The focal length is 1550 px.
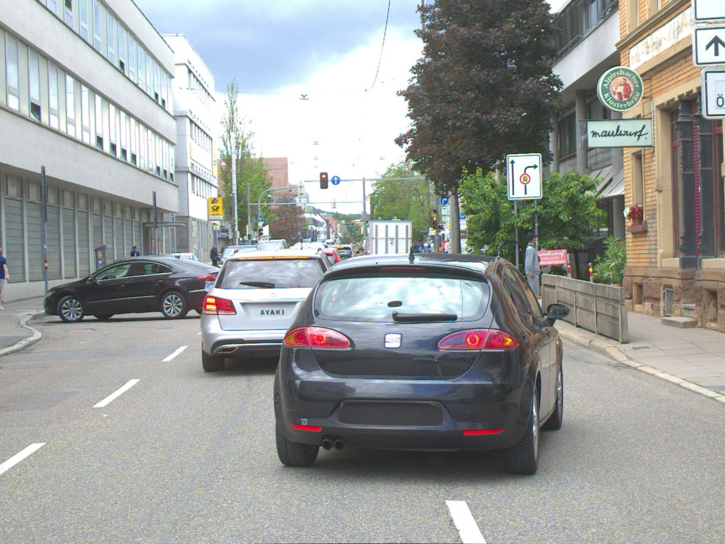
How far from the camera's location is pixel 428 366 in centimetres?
944

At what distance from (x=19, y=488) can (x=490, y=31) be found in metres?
38.8

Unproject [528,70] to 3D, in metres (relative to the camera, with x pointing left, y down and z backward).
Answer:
(-5.42, -6.54, -50.67)

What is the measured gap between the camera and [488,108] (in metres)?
47.2

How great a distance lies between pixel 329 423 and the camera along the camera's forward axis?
9553mm

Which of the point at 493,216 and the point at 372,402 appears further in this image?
the point at 493,216

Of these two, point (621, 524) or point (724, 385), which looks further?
point (724, 385)

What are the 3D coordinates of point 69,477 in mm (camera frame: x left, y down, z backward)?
(1999, 1394, -10604)

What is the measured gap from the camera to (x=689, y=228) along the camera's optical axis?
2697 cm

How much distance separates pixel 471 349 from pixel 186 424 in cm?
493

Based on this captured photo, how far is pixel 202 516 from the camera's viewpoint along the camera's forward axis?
884 centimetres

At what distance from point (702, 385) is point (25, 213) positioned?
35911 millimetres

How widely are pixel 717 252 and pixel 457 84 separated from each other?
81.8 feet

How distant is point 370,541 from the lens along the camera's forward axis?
8.01m

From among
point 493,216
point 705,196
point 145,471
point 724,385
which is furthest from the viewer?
point 493,216

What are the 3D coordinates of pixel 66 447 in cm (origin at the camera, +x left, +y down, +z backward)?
(233, 137, -1223)

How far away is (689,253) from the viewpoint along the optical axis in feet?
88.9

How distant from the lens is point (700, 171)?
1002 inches

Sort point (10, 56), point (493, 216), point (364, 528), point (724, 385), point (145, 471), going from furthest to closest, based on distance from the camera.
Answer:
1. point (10, 56)
2. point (493, 216)
3. point (724, 385)
4. point (145, 471)
5. point (364, 528)

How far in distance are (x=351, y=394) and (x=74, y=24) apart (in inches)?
1824

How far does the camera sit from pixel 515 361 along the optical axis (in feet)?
31.0

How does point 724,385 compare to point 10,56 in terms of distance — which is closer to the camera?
point 724,385

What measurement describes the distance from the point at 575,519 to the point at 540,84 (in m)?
37.8
